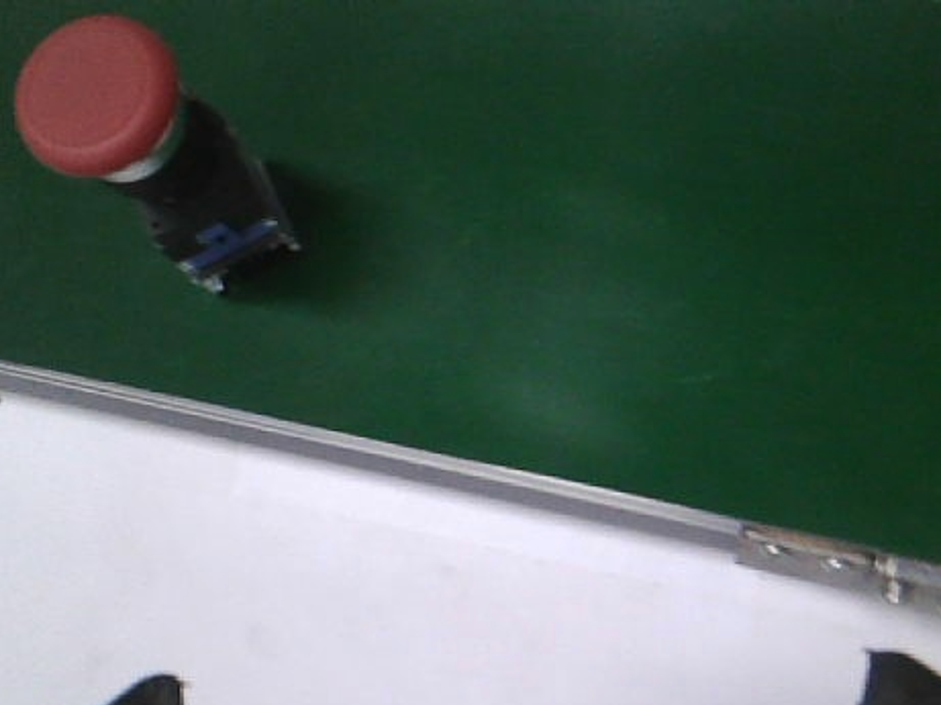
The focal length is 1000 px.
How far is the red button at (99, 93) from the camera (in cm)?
21.9
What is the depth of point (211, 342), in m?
0.289
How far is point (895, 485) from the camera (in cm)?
25.1
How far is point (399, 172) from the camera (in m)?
0.289
